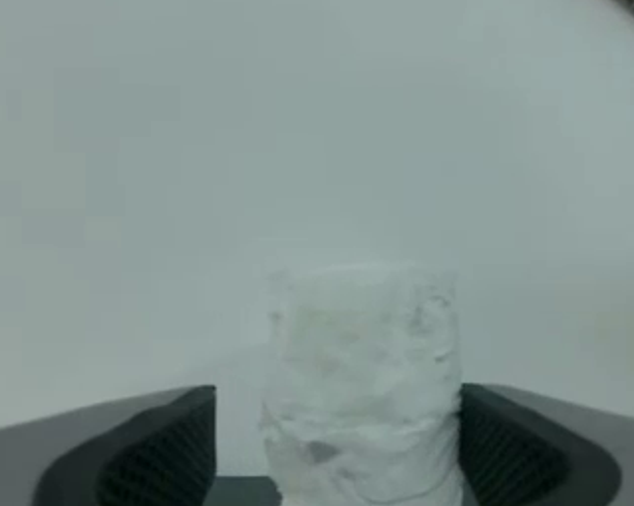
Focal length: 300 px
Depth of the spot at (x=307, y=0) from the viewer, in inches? Approximately 9 in.
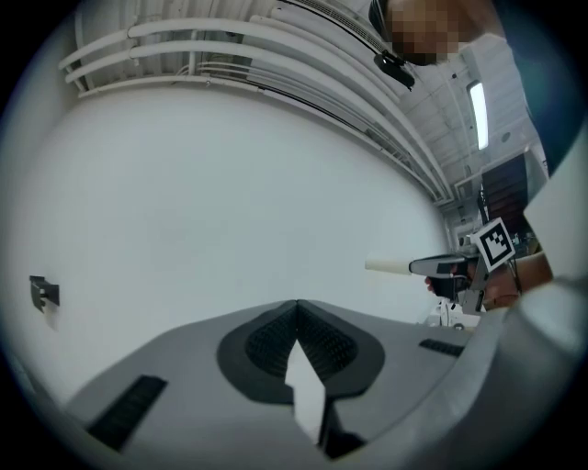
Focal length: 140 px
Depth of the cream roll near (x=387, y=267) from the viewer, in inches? Approximately 10 in.
